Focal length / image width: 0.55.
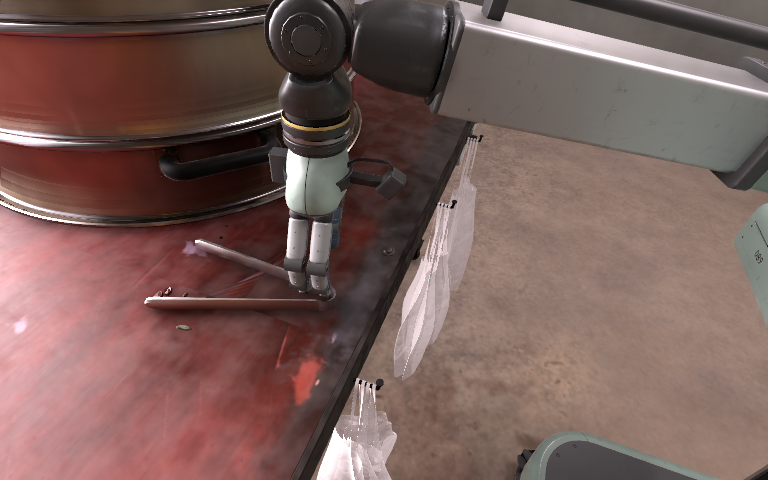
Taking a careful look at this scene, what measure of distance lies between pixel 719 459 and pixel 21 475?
1.598m

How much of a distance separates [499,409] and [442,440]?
0.687 ft

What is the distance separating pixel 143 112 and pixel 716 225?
2.472 m

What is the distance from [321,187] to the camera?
37.4 cm

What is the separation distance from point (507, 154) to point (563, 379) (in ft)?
4.775

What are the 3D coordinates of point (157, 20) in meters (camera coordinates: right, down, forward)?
(-0.223, -0.216, 0.422)

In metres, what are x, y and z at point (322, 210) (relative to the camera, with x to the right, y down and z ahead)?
(-0.055, -0.026, 0.385)

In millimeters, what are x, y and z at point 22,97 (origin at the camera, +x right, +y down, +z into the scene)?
(-380, -150, 451)

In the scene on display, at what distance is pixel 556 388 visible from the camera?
4.503 ft

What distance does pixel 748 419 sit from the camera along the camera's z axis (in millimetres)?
1328

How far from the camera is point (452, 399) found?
1325 millimetres

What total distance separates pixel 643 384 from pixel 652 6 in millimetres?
1423

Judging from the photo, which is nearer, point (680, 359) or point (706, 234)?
point (680, 359)

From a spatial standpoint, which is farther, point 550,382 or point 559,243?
point 559,243

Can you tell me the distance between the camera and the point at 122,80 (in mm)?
448

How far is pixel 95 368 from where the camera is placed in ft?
1.324

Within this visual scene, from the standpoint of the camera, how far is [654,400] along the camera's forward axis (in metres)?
1.359

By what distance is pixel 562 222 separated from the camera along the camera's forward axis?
2.031 m

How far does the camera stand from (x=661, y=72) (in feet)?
1.035

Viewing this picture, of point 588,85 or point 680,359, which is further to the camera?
point 680,359

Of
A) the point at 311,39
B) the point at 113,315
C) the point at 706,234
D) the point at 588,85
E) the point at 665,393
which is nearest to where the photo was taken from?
the point at 311,39

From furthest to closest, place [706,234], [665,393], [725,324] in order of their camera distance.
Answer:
1. [706,234]
2. [725,324]
3. [665,393]

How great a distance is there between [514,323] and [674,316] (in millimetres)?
631
